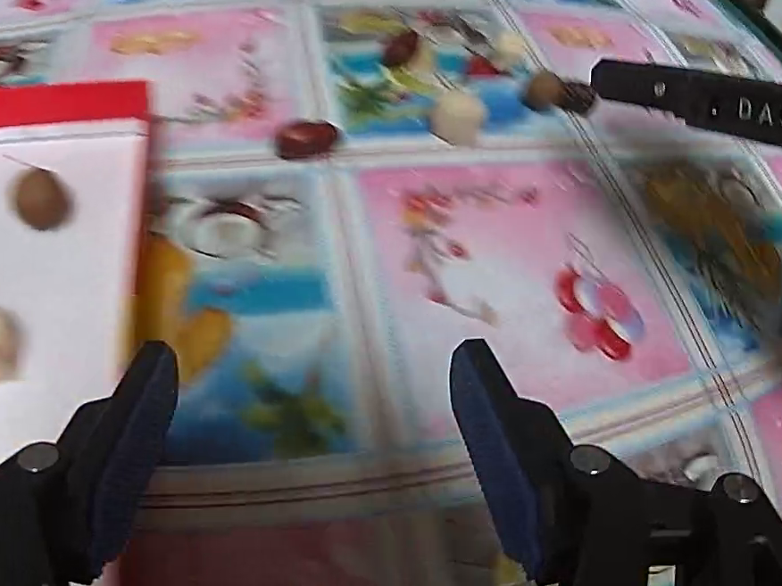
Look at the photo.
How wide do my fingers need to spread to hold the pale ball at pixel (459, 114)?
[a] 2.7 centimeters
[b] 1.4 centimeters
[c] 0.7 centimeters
[a] 2.7 centimeters
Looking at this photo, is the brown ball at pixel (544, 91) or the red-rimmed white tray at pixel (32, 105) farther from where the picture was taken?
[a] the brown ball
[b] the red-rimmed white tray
[a] the brown ball
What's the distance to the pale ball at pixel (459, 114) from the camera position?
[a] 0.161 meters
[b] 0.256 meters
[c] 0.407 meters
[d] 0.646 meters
[b] 0.256 meters
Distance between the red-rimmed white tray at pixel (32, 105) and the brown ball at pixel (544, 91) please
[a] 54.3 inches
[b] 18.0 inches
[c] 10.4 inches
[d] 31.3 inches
[c] 10.4 inches
